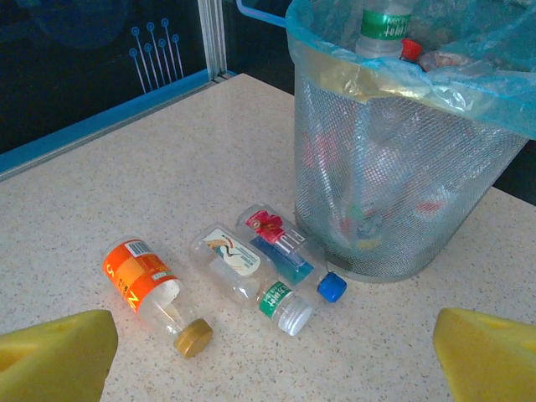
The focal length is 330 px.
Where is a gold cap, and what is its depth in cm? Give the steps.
Pixel: (193, 338)
Opposite edges: (180, 352), (207, 325)
Apparent size = √((207 − 180)² + (352 − 325)²) = 38 px
True size ≈ 3.7 cm
Distance from the camera = focal length × true size ÷ apparent size = 330 × 3.7 ÷ 38 = 32.1 cm
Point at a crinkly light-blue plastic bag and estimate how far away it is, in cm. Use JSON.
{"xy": [469, 79], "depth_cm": 20.1}
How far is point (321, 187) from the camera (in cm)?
35.8
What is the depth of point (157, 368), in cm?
35.1
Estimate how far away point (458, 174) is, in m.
0.28
